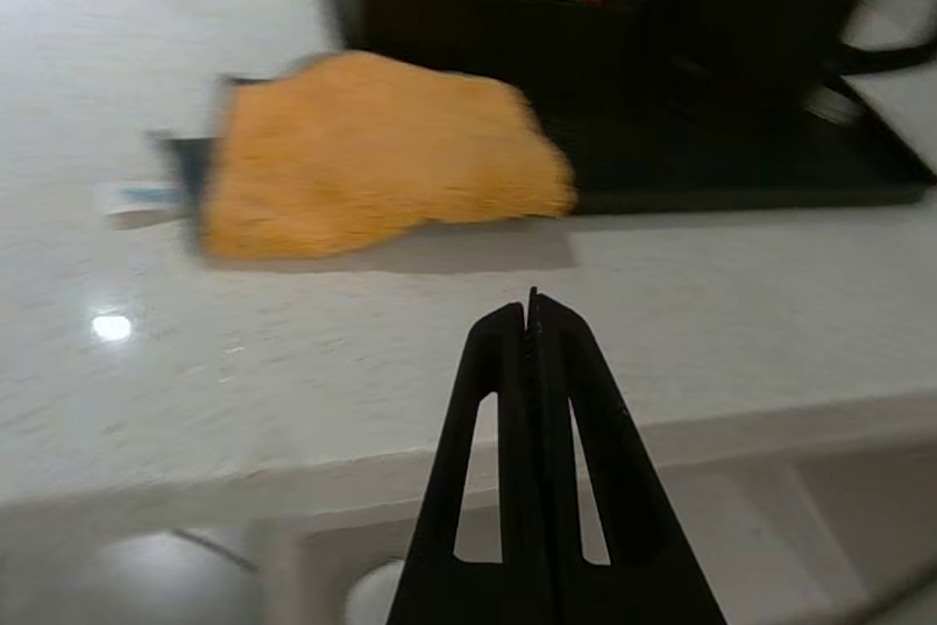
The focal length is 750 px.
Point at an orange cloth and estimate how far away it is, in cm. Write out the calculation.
Position in the image: (373, 146)
Endpoints: (211, 175), (534, 120)
Apparent size = √((534 − 211)² + (175 − 120)²) = 328 px
Physical size ≈ 16.5 cm
Distance from the camera = focal length × physical size / apparent size = 750 × 16.5 / 328 = 37.7 cm
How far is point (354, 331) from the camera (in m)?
0.321
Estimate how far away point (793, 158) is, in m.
0.442
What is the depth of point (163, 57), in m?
0.412
